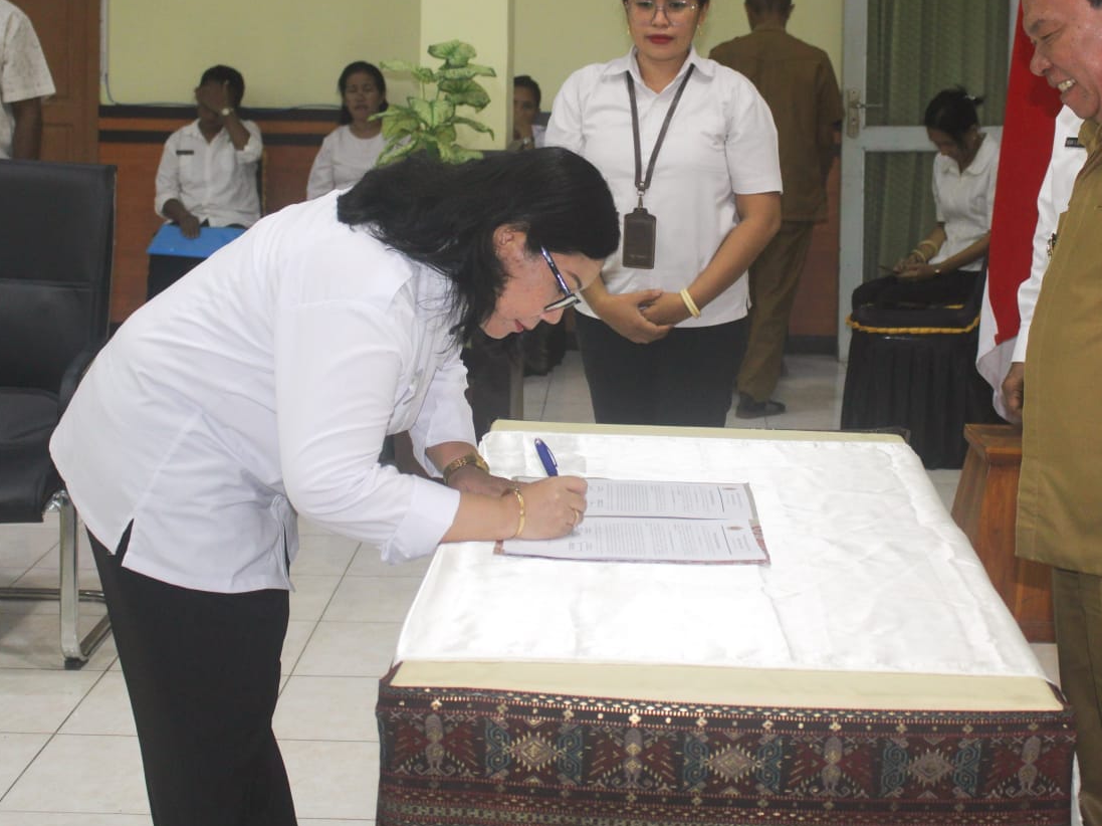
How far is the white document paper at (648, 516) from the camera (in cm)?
181.1
